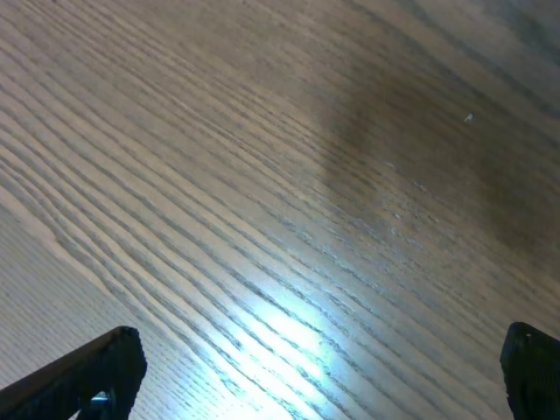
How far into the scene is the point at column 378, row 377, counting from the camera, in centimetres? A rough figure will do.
Roughly 18 cm

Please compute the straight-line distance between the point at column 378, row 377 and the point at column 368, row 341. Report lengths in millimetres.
Roughly 19 mm

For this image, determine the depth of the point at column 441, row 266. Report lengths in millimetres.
Roughly 175 mm

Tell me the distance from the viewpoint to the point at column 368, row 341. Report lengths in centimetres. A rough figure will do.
Roughly 18 cm

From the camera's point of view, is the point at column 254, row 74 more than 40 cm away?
No

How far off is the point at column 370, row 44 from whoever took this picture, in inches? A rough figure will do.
Roughly 7 in

